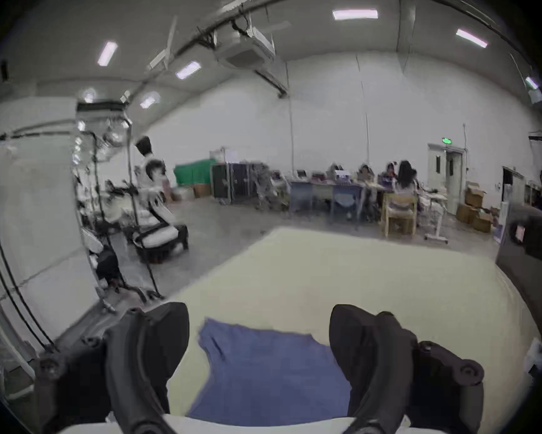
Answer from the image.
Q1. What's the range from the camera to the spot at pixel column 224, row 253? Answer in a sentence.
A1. The estimated depth of the spot at pixel column 224, row 253 from the camera is 87.2 in.

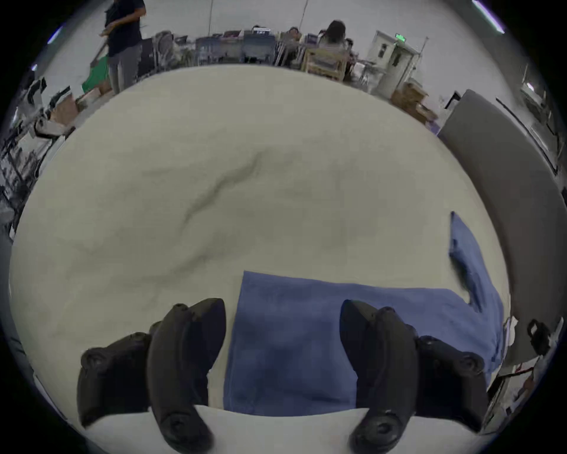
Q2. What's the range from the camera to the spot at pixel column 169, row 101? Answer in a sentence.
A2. The estimated depth of the spot at pixel column 169, row 101 from the camera is 13.4 in.

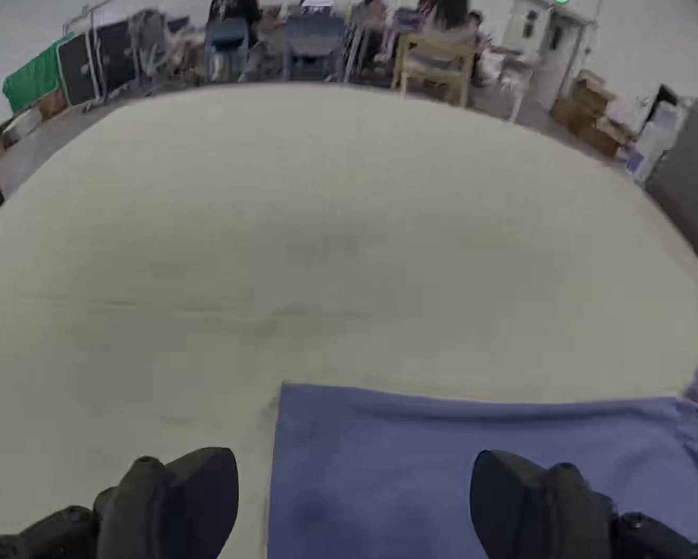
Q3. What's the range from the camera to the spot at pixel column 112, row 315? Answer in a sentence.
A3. The estimated depth of the spot at pixel column 112, row 315 from the camera is 9.0 in.

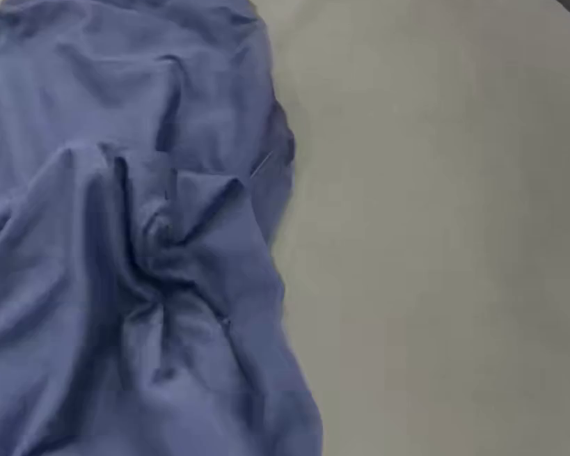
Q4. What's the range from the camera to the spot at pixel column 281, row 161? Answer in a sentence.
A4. The estimated depth of the spot at pixel column 281, row 161 from the camera is 7.3 in.

